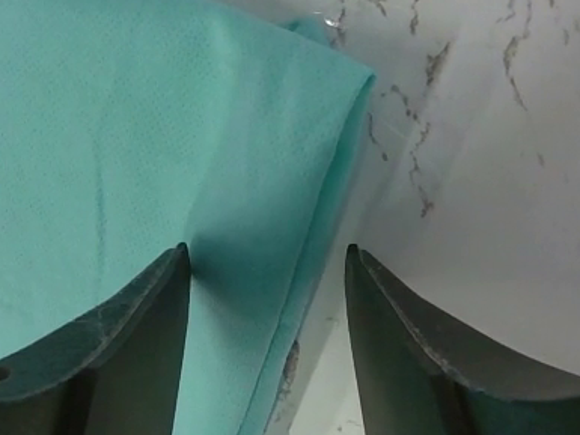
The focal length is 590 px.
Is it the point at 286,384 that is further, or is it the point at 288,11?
the point at 286,384

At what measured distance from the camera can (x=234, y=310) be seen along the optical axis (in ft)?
0.516

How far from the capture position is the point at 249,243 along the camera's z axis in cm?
14.8

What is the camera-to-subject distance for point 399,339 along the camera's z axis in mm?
93

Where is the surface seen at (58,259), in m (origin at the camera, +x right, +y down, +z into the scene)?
(-0.070, 0.013, 0.176)

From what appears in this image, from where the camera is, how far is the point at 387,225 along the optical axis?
0.486ft

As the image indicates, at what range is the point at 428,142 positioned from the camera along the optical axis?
0.451 ft

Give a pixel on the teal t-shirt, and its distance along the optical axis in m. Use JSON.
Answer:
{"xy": [20, 169], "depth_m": 0.170}

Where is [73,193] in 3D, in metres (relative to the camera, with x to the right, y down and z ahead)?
(-0.062, -0.007, 0.167)

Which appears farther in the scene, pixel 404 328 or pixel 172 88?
pixel 172 88

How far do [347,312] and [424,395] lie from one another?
0.266 ft

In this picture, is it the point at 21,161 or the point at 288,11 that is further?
the point at 21,161

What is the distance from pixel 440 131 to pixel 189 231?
68 millimetres

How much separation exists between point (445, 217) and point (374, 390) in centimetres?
4.7

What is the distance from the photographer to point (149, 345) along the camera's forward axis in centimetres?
10.4

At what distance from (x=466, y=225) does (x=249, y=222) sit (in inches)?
2.04

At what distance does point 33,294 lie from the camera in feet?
0.605

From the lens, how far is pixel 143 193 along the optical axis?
0.157 metres
